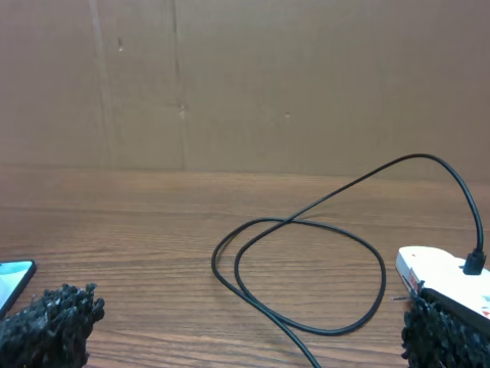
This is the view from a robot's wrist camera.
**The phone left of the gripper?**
Yes

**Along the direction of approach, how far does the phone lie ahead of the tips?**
The fingertips would draw even with the phone after a forward move of 20.6 cm.

